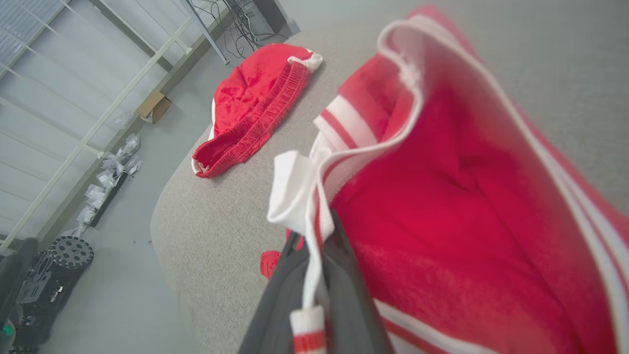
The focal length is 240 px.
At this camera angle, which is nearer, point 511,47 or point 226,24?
point 511,47

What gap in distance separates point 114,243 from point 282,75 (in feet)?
4.886

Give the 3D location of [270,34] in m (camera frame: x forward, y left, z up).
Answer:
(1.258, 0.232, 0.731)

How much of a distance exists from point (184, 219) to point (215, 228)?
80 millimetres

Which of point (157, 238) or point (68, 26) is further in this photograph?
point (68, 26)

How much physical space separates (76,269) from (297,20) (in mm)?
1656

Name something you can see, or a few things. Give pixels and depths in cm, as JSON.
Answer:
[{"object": "red cloth", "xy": [467, 206], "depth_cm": 13.5}]

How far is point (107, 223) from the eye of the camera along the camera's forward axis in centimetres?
141.2

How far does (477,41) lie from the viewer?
0.222 meters

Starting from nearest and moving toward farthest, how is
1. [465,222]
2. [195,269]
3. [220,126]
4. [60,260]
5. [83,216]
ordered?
[465,222], [195,269], [220,126], [60,260], [83,216]

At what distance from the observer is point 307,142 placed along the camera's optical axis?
0.251m

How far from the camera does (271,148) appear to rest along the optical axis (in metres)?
0.283

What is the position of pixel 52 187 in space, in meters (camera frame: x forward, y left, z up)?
(1.604, 1.828, -0.087)

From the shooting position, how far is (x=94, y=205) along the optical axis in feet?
4.891

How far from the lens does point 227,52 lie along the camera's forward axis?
4.777ft

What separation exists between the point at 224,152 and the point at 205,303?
167 mm

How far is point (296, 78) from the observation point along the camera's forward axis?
0.295m

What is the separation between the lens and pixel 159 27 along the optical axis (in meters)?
1.628
